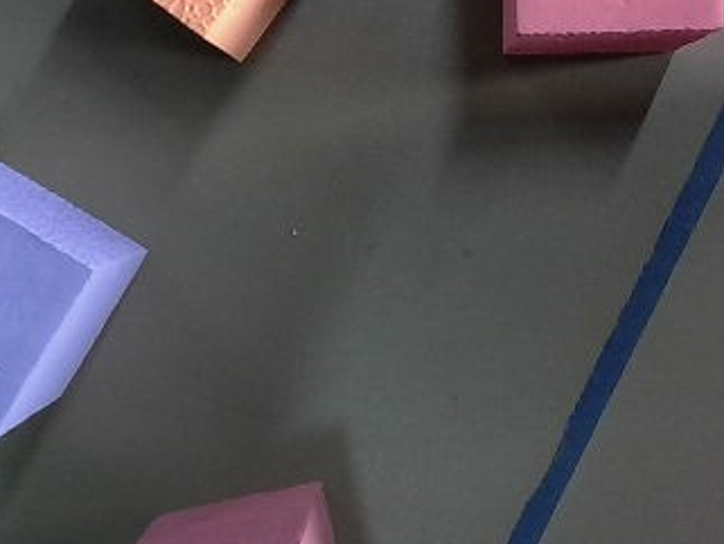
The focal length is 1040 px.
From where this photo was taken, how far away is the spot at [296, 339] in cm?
36.7 cm
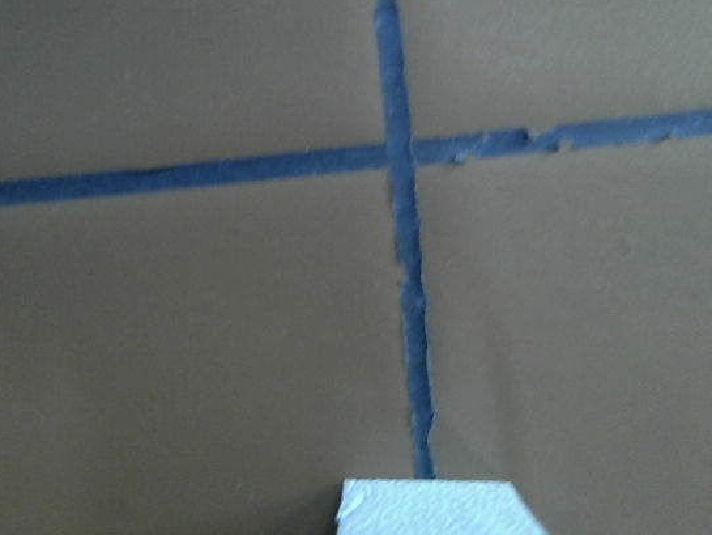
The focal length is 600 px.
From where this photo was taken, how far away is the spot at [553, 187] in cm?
22.5 cm
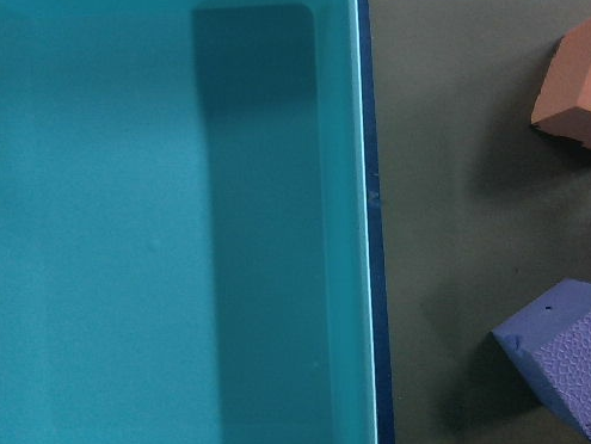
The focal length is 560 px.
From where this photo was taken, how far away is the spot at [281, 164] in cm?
35.6 cm
